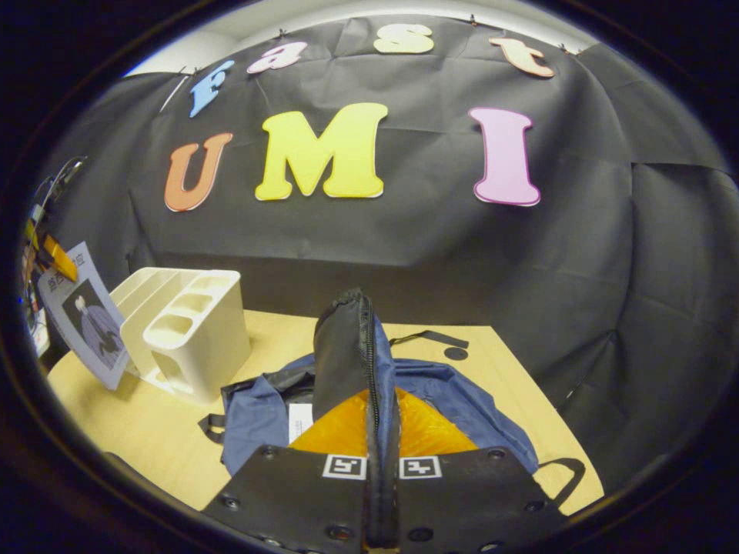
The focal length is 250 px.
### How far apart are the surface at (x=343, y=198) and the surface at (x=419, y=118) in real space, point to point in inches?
About 12.1 inches.

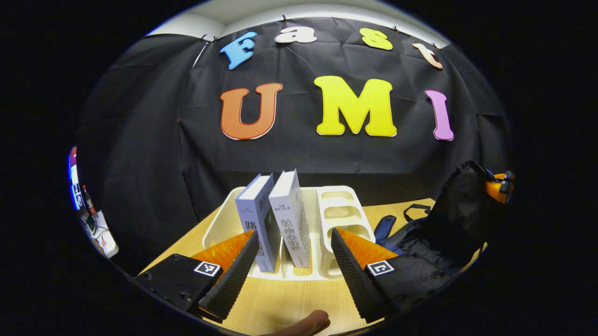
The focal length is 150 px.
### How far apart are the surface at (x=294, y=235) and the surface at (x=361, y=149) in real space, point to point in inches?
About 18.3 inches.

